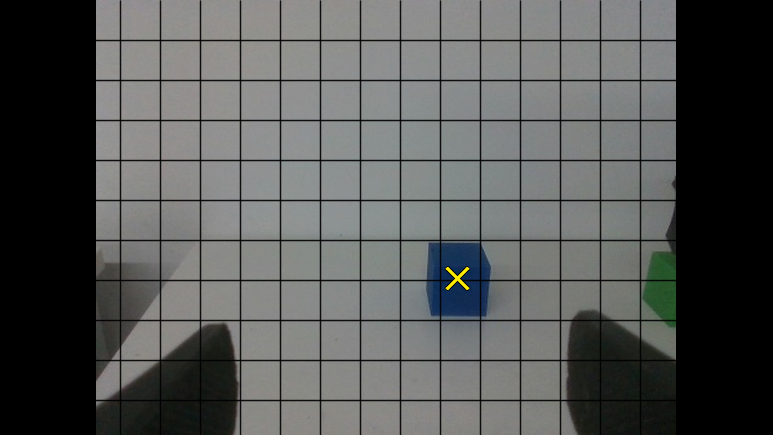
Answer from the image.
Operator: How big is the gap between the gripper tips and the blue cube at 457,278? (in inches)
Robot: 14.5 inches
